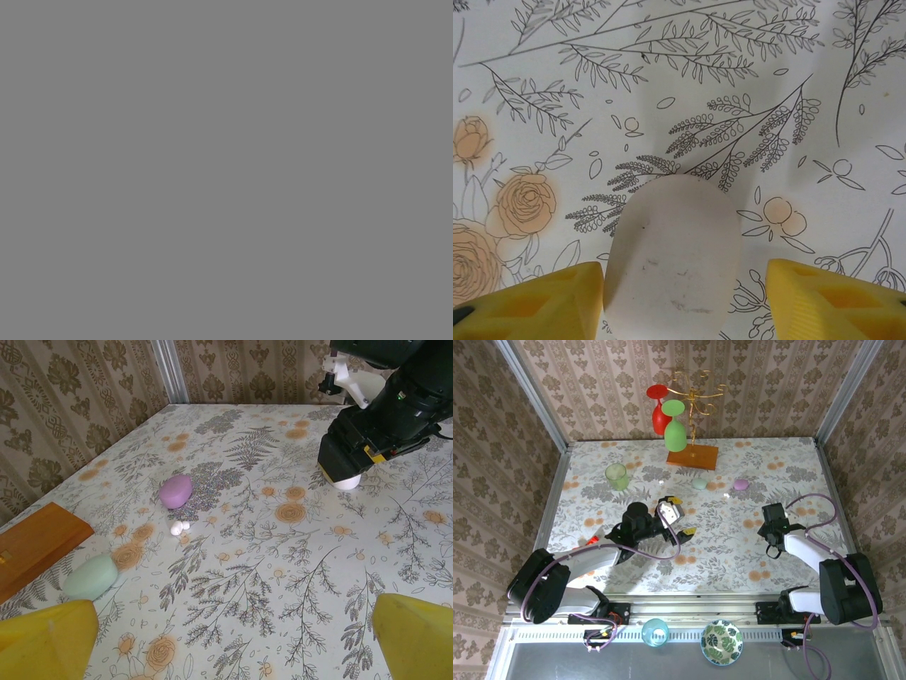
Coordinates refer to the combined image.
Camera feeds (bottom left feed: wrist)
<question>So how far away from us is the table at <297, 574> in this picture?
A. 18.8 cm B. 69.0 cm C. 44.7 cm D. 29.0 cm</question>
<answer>D. 29.0 cm</answer>
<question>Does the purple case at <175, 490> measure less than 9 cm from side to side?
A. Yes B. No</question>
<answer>A. Yes</answer>
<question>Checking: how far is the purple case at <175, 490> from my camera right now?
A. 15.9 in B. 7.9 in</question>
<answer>A. 15.9 in</answer>
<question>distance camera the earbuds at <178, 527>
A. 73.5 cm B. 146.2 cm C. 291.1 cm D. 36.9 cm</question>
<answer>D. 36.9 cm</answer>
